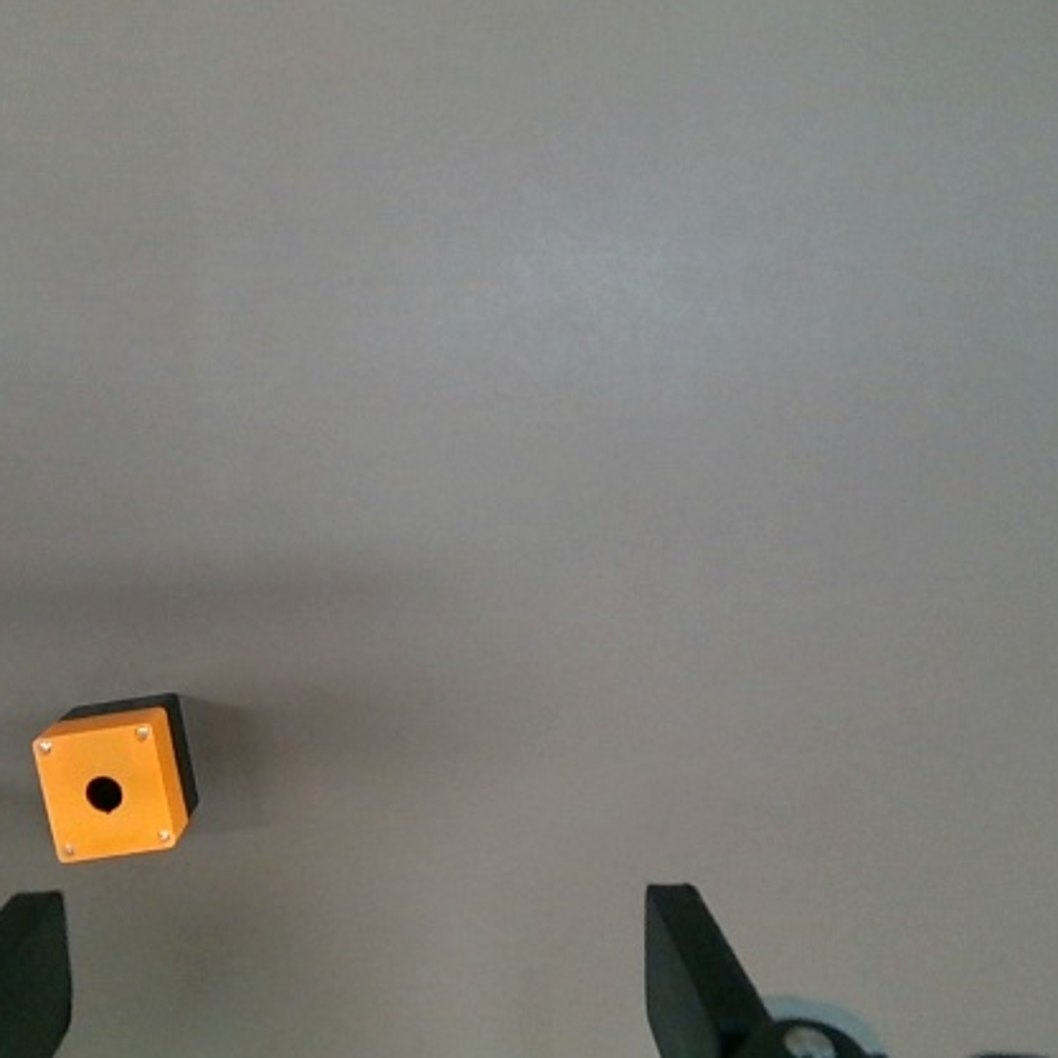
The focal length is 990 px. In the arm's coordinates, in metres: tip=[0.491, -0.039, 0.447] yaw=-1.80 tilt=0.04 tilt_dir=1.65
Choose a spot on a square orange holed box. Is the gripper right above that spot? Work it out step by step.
Square orange holed box: pixel (115, 762)
Going straight down, the gripper lands at: (424, 547)
Error right in the image ≈ -0.180 m
Error up in the image ≈ -0.117 m
Image right, in the arm's axes = (cos(yaw), sin(yaw)) = (cos(-1.80), sin(-1.80)) = (-0.227, -0.974)
Image up, in the arm's axes = (-sin(yaw), cos(yaw)) = (0.974, -0.227)
Move = error right × image right + error up × image up = -0.180 × (-0.227, -0.974) + (-0.117) × (0.974, -0.227) = (-0.073, 0.202) m
Target = tip + move = (0.491, -0.039) + (-0.073, 0.202) = (0.418, 0.163) m
Distance to move = √((-0.073)² + 0.202²) = 0.215 m
Lined up (within 0.02 m)? 0.215 ≥ 0.02, so no
